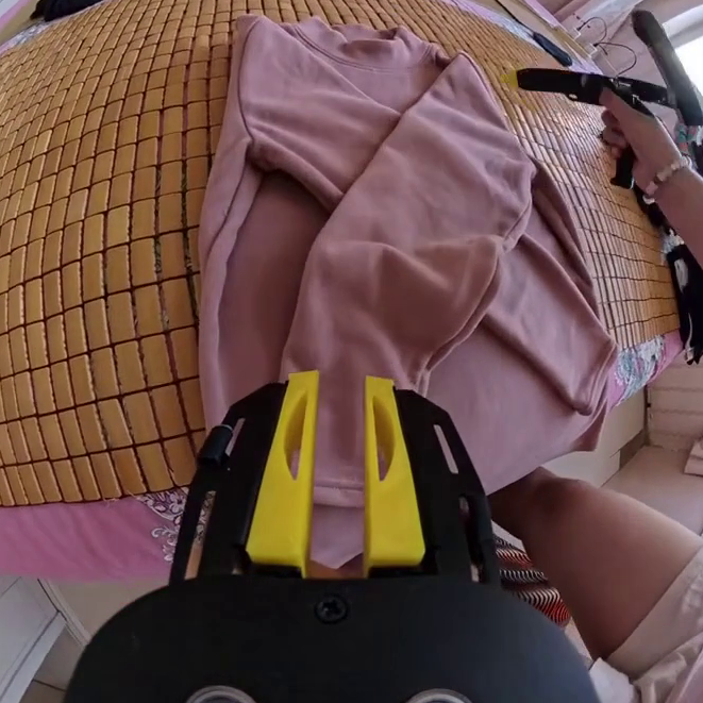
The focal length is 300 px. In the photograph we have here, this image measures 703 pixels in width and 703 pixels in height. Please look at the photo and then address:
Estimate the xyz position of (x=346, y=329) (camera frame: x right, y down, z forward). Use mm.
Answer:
(-4, -16, 209)

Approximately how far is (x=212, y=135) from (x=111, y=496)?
0.309 metres

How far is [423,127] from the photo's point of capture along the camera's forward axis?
0.257 meters

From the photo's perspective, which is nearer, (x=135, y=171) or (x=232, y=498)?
(x=232, y=498)

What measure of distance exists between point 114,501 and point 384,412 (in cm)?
22.5

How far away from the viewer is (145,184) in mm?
188

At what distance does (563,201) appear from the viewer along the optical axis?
28.6 centimetres

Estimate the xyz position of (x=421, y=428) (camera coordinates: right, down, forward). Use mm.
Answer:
(23, 24, 92)

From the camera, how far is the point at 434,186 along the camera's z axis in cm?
24.4

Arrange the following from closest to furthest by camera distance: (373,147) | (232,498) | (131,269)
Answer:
(232,498) → (131,269) → (373,147)

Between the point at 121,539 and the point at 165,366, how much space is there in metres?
0.152

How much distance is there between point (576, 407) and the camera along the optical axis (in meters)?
0.280

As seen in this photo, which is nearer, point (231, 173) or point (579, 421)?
point (231, 173)

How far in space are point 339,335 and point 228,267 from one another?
0.307ft

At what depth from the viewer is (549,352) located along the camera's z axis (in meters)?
0.278

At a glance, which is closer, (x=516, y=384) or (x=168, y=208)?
(x=168, y=208)

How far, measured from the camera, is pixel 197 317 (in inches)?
7.71

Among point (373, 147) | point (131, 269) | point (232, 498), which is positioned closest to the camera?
point (232, 498)

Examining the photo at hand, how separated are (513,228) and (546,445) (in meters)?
0.238

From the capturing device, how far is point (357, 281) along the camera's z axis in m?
0.211

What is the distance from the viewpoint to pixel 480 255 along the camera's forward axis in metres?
0.211

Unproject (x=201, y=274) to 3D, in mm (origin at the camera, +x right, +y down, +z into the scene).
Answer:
(-103, -54, 188)
